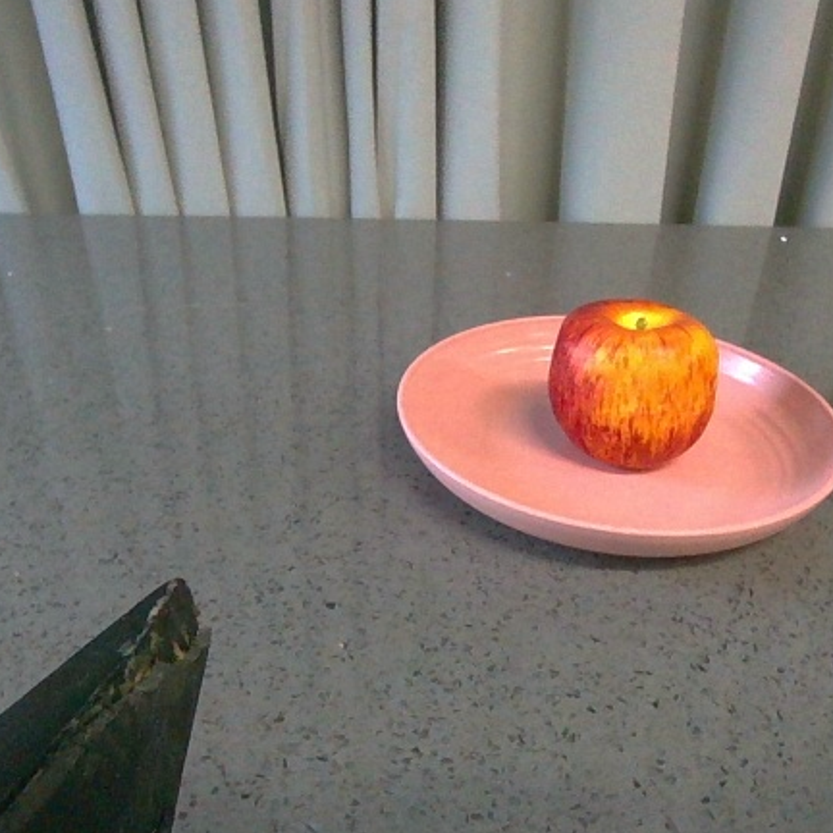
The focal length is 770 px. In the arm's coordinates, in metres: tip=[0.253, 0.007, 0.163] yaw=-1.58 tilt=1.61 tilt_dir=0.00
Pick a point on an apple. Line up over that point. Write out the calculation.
Apple: pixel (637, 363)
Going straight down, the gripper lands: below the picture
Error right in the picture ≈ 0.071 m
Error up in the picture ≈ 0.201 m
Picture right, in the arm's axes = (cos(yaw), sin(yaw)) = (cos(-1.58), sin(-1.58)) = (-0.009, -1.000)
Picture up, in the arm's axes = (-sin(yaw), cos(yaw)) = (1.000, -0.009)
Move = error right × picture right + error up × picture up = 0.071 × (-0.009, -1.000) + 0.201 × (1.000, -0.009) = (0.200, -0.073) m
Target = tip + move = (0.253, 0.007) + (0.200, -0.073) = (0.453, -0.066) m
Length of the move = √(0.200² + (-0.073)²) = 0.213 m
Already lined up (within 0.02 m)? 0.213 ≥ 0.02, so no
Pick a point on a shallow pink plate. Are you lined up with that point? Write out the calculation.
Shallow pink plate: pixel (770, 456)
Going straight down, the gripper lands: below the picture
Error right in the picture ≈ 0.142 m
Error up in the picture ≈ 0.216 m
Picture right, in the arm's axes = (cos(yaw), sin(yaw)) = (cos(-1.58), sin(-1.58)) = (-0.009, -1.000)
Picture up, in the arm's axes = (-sin(yaw), cos(yaw)) = (1.000, -0.009)
Move = error right × picture right + error up × picture up = 0.142 × (-0.009, -1.000) + 0.216 × (1.000, -0.009) = (0.215, -0.144) m
Target = tip + move = (0.253, 0.007) + (0.215, -0.144) = (0.468, -0.137) m
Length of the move = √(0.215² + (-0.144)²) = 0.259 m
Lined up (within 0.02 m)? 0.259 ≥ 0.02, so no
